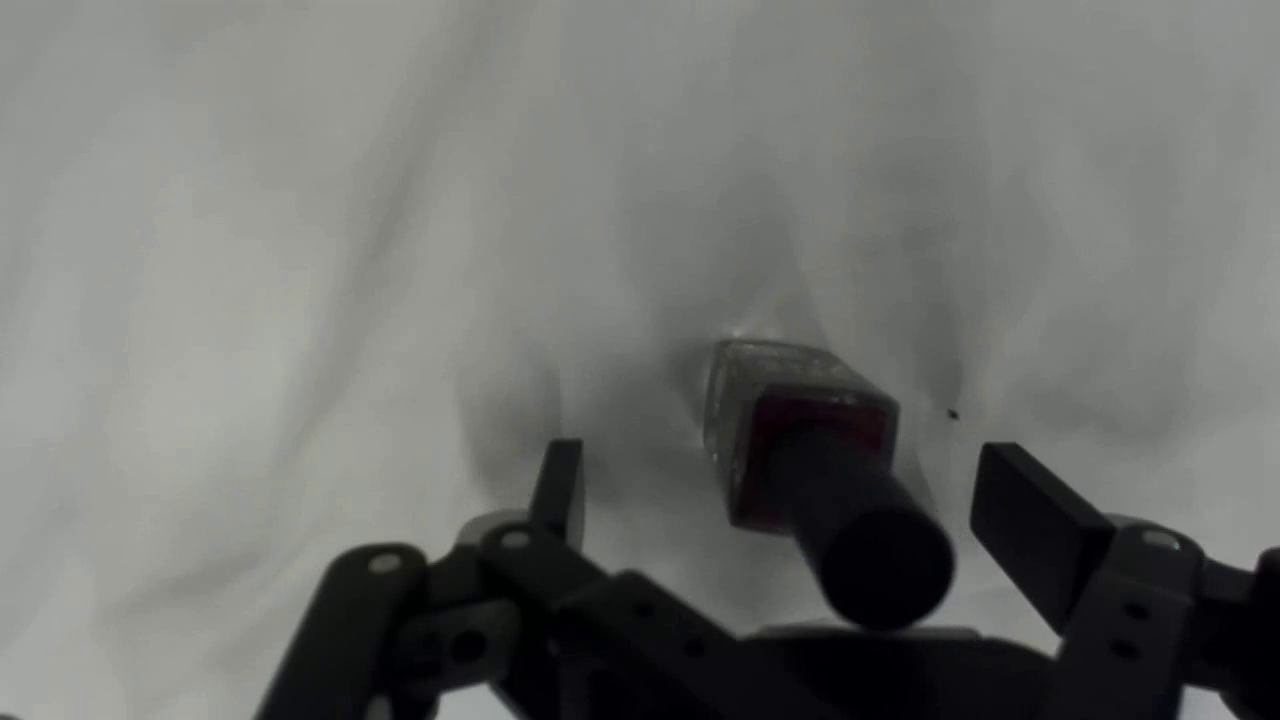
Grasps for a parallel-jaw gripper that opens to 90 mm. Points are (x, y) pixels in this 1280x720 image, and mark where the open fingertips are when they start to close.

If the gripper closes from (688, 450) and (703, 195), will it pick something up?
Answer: No

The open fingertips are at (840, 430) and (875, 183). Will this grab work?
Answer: No

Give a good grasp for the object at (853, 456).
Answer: [[723, 541], [929, 411]]

